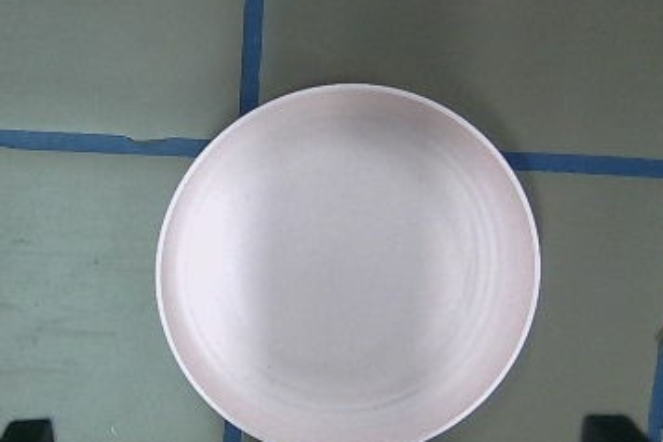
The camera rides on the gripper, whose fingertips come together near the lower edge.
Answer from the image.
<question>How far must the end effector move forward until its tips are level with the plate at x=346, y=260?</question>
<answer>12.0 inches forward.</answer>
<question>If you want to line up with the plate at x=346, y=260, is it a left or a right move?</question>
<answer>Right, as far as I can tell.</answer>
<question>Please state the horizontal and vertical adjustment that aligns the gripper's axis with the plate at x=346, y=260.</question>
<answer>Go 1.2 inches right and 1.6 inches down.</answer>
